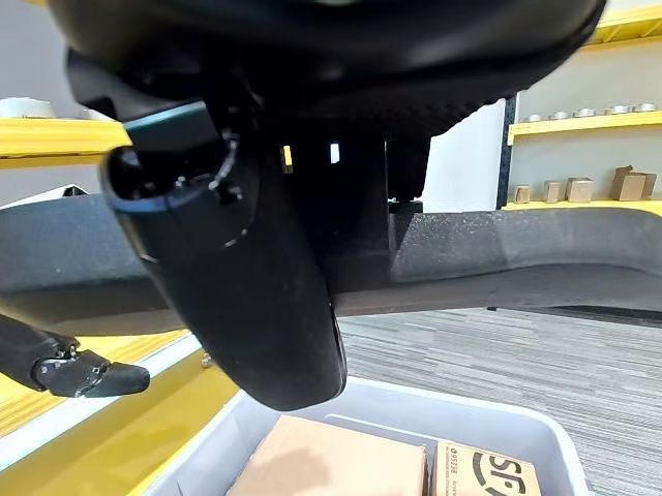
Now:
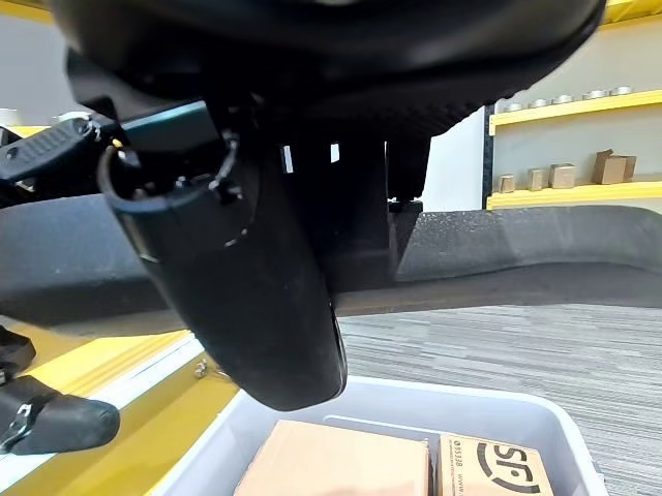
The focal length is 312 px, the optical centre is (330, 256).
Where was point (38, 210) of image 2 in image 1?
moved
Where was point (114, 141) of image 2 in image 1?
hidden
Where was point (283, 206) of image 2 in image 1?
on the gripper
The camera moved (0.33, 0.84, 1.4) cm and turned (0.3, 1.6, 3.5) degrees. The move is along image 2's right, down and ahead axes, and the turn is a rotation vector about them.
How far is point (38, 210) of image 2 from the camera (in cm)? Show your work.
Same point in image 1: it moved, so can't triangulate
Depth by eye: about 8.8 cm
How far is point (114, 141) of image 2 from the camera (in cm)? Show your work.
Same point in image 1: hidden, so can't triangulate
Depth by eye: about 13.0 cm
